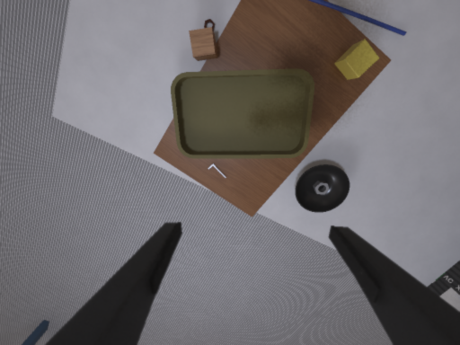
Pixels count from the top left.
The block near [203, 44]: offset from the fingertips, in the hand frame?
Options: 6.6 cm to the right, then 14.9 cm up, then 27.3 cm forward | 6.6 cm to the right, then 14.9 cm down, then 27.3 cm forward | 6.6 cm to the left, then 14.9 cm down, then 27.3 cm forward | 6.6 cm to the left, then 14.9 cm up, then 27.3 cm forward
6.6 cm to the left, then 14.9 cm up, then 27.3 cm forward
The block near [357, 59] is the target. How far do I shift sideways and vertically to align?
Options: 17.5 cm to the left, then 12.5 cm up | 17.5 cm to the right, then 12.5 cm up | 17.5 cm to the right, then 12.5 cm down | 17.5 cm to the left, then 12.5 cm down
17.5 cm to the right, then 12.5 cm up
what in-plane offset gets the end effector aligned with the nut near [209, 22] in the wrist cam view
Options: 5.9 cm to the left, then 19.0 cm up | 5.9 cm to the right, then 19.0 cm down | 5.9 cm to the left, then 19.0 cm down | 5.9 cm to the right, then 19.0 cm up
5.9 cm to the left, then 19.0 cm up
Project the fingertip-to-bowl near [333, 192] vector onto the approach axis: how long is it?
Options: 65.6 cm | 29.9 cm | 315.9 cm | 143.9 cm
29.9 cm
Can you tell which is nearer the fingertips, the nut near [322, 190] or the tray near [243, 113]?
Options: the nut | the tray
the tray
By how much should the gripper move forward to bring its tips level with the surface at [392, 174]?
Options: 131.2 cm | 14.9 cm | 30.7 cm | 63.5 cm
30.7 cm
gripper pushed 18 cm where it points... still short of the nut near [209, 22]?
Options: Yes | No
Yes
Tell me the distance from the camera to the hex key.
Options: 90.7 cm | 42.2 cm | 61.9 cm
42.2 cm
